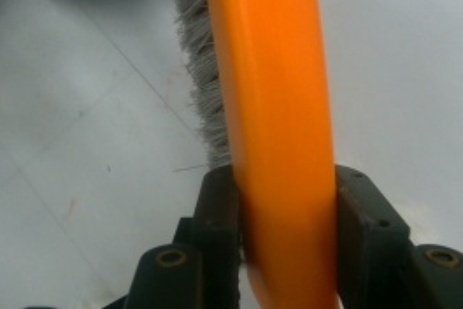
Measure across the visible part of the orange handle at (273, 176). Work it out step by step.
Actual span ~ 2.2 cm
Edge pixels: (237, 181), (331, 168)
Apparent span = sqrt((331 - 237)**2 + (181 - 168)**2) = 95 px
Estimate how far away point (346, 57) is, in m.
0.215
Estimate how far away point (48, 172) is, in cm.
22.5
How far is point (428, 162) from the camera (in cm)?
19.8
